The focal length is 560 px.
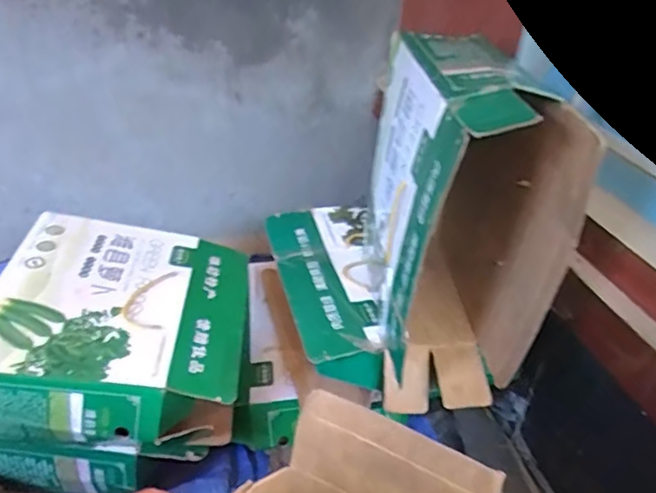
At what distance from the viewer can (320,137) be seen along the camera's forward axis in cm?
132.4

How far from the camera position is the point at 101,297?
0.803 m

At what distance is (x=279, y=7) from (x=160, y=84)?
0.964ft

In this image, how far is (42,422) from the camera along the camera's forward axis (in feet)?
2.290

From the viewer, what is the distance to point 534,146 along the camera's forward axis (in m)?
0.643

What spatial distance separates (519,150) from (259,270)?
0.586 m

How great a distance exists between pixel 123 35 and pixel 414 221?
77.7cm

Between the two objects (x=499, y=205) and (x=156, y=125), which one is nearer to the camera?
(x=499, y=205)

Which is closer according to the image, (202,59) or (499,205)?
(499,205)

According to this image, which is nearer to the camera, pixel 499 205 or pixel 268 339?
pixel 499 205

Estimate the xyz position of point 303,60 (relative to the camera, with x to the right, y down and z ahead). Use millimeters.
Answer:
(-53, -401, 1196)

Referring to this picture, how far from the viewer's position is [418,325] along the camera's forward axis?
32.71 inches

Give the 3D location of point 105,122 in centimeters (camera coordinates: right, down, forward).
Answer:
(-47.0, -26.1, 117.4)

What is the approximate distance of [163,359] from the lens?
747 mm

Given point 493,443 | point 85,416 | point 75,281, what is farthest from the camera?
point 493,443

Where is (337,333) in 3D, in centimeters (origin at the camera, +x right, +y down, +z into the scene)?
(1.4, 12.4, 79.1)

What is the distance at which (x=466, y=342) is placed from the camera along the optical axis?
773 mm

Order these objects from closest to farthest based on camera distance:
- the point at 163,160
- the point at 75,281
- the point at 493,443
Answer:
the point at 75,281 < the point at 493,443 < the point at 163,160

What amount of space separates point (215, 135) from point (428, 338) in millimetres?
719

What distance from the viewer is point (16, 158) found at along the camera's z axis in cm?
114.4

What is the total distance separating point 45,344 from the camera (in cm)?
71.2

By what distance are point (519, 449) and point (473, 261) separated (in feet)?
1.137

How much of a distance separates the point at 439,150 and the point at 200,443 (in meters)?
0.523
